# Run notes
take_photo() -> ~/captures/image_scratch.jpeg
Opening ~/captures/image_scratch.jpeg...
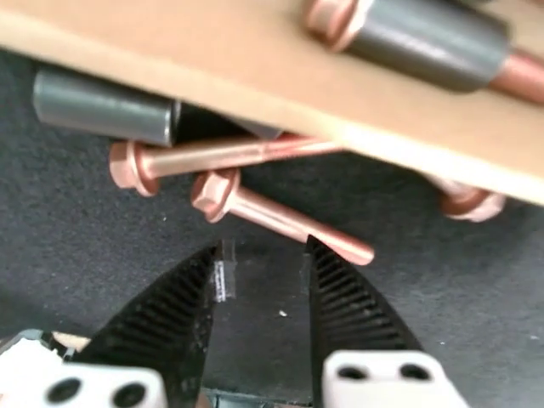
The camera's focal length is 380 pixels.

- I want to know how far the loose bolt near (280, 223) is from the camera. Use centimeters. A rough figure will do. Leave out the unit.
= 13
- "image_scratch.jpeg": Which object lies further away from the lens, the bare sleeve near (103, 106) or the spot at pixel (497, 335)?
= spot at pixel (497, 335)
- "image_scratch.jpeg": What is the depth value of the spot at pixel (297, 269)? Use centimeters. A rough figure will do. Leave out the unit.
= 16
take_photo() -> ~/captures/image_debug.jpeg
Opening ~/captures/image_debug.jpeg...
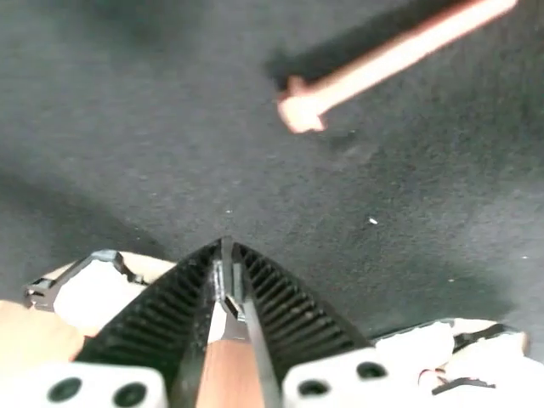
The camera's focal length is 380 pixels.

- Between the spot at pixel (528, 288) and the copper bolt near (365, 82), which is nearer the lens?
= copper bolt near (365, 82)
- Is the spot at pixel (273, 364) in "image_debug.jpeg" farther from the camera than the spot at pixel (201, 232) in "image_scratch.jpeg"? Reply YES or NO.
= NO
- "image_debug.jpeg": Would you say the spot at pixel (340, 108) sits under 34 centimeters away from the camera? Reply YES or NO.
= YES
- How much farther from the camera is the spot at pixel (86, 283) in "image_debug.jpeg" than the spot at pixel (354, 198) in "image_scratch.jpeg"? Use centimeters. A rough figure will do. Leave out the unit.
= 9
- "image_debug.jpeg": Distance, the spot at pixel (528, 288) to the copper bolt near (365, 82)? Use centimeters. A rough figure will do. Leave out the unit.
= 15
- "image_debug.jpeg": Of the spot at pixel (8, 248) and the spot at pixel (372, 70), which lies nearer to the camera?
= spot at pixel (372, 70)
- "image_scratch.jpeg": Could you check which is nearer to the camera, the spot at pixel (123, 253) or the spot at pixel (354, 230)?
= spot at pixel (354, 230)
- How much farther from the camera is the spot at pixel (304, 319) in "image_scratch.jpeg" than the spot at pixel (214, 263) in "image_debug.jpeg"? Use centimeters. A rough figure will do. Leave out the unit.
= 6
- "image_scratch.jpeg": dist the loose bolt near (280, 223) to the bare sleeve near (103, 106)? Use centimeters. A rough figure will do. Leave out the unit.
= 7
